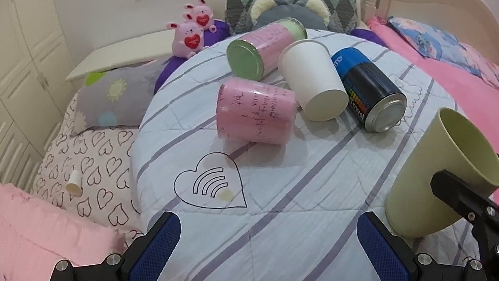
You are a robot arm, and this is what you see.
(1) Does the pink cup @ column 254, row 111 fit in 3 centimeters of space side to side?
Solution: No
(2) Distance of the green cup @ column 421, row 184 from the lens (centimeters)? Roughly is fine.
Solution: 12
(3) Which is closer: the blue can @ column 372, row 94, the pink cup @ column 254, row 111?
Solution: pink cup
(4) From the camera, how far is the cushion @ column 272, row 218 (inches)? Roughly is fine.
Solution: 7
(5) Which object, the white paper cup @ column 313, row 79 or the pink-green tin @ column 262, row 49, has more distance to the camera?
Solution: pink-green tin
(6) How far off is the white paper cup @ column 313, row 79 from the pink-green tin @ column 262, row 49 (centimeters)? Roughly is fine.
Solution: 9
